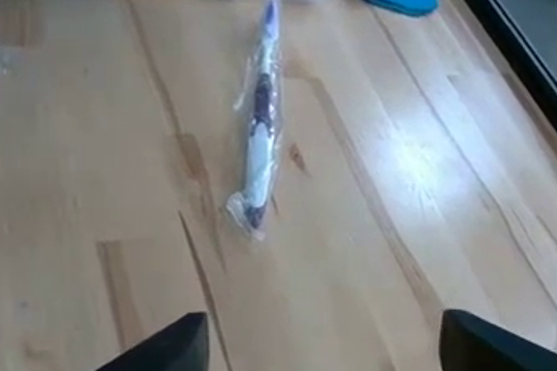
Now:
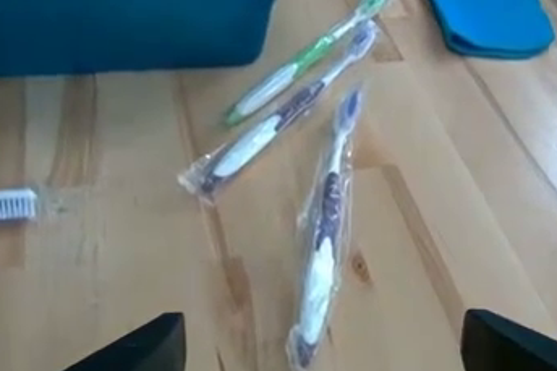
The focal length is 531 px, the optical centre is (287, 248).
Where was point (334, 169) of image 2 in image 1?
[265, 70]
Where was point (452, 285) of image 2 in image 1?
[370, 181]
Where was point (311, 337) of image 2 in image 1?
[257, 204]
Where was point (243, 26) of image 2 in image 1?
out of view
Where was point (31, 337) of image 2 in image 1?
out of view
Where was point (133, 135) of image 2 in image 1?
[75, 8]
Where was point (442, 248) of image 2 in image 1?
[361, 152]
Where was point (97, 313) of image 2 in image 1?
[57, 166]
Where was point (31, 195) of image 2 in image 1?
out of view
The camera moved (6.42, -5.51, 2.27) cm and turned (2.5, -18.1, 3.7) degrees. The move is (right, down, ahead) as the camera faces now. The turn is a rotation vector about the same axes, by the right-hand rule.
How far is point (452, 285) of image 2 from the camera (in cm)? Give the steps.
In image 1: (370, 181)
Lens distortion: small
Corrected for the turn = (370, 181) rotated by (-2.5, 18.1, -3.7) degrees = (552, 187)
Disparity in x = 552 - 452 = 100 px
Pixels from centre = 552 - 287 = 265 px
Depth = (focal length * move right - pixels from centre * move ahead) / disparity = (531 * 6.42 - 265 * 2.27) / 100 = (3409.02 - 601.55) / 100 = 2807.47 / 100 = 28.1 cm
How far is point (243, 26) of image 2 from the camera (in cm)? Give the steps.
In image 1: out of view, so can't triangulate
Estimated depth ≈ 34.0 cm
